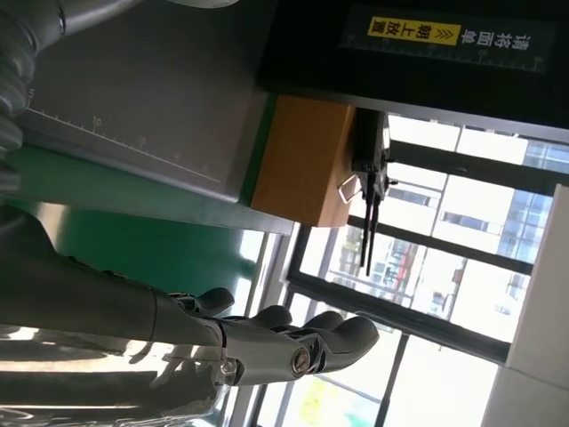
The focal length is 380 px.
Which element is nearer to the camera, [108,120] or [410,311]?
[108,120]

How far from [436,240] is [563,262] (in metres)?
0.822

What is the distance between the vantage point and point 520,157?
2933 millimetres

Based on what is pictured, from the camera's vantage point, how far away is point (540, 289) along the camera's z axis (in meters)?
2.608

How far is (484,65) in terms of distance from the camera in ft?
1.293

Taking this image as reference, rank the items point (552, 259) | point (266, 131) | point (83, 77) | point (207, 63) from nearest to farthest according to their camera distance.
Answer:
point (83, 77)
point (207, 63)
point (266, 131)
point (552, 259)

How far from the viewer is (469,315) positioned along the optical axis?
288.3cm

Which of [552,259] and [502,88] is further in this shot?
[552,259]

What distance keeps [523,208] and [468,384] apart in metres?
1.376

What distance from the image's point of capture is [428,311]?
9.755ft

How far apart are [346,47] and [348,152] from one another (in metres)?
0.203

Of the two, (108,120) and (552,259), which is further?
(552,259)

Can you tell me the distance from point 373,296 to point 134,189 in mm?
2926

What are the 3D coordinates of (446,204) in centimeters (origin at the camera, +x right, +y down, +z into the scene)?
(128.6, -7.3, 306.1)

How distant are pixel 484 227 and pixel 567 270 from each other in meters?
0.591

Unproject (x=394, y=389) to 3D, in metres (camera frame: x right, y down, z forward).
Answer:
(0.862, 1.382, 2.998)

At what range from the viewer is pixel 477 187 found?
300.4 cm

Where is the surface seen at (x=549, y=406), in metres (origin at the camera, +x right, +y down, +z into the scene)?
(1.743, 1.272, 2.512)

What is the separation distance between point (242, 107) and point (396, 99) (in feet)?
0.575

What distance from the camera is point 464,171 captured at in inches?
119.81

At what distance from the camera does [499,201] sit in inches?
115.91

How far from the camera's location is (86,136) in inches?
10.55

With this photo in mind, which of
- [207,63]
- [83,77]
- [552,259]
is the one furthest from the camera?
[552,259]
